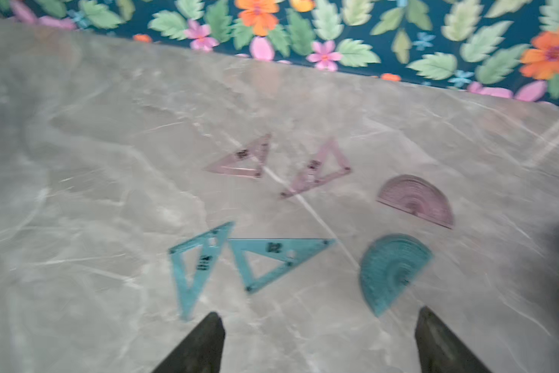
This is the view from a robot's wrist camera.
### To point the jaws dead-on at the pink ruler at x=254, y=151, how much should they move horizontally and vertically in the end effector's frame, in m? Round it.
Left 0.09 metres, then down 0.04 metres

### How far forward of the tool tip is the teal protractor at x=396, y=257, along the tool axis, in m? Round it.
Roughly 0.17 metres

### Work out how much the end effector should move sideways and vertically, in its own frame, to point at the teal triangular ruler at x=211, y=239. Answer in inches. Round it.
Left 5 inches, then down 4 inches

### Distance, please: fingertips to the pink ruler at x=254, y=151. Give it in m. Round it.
Roughly 0.31 metres

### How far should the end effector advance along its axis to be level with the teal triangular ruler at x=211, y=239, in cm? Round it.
Roughly 18 centimetres

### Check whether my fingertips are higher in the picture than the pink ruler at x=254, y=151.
No

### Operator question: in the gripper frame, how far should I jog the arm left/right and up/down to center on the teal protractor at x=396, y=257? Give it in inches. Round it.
Right 4 inches, then down 5 inches

